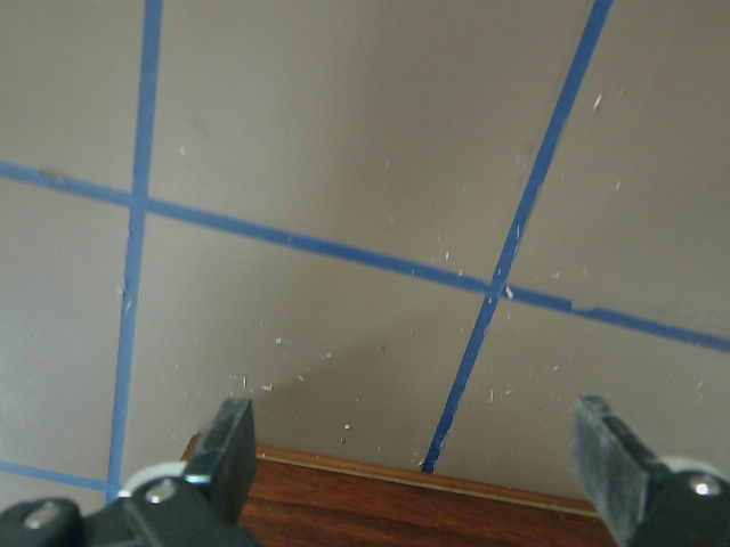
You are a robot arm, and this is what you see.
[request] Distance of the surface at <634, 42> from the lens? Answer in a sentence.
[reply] The surface at <634, 42> sits about 33 centimeters away.
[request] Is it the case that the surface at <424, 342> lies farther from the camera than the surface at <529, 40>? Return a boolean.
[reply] true
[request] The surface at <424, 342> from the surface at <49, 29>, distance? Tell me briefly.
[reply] Approximately 31 centimeters.
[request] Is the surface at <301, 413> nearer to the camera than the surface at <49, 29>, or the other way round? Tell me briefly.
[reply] Looks like the surface at <49, 29>.
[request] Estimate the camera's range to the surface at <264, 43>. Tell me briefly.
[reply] About 32 centimeters.
